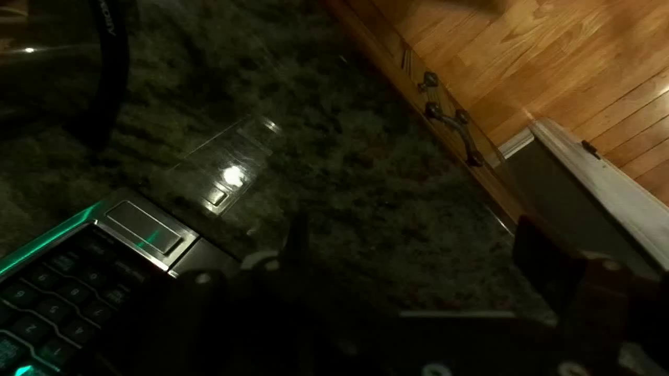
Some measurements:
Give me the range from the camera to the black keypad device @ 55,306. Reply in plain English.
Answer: It's about 26.0 centimetres away.
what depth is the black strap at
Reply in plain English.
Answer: I'd say 37.0 centimetres.
